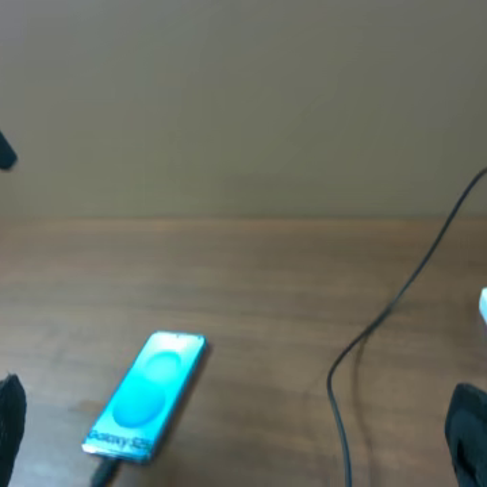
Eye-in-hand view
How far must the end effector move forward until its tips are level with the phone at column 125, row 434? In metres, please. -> approx. 0.204 m
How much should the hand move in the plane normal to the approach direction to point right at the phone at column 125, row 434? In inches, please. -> left 3.9 in and down 9.4 in
